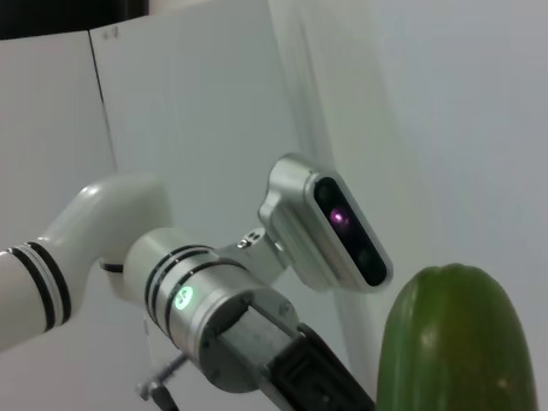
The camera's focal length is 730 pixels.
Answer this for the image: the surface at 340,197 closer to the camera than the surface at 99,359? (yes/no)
Yes.
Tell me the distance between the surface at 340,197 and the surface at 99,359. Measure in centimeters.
Approximately 108cm.
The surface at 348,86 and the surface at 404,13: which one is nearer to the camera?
The surface at 404,13.
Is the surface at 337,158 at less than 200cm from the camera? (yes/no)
Yes.
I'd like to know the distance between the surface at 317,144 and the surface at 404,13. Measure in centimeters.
Approximately 44cm.
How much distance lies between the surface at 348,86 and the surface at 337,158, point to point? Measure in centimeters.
Approximately 14cm.
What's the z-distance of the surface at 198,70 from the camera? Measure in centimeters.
Approximately 142cm.
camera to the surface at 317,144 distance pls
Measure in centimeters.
Approximately 127cm.
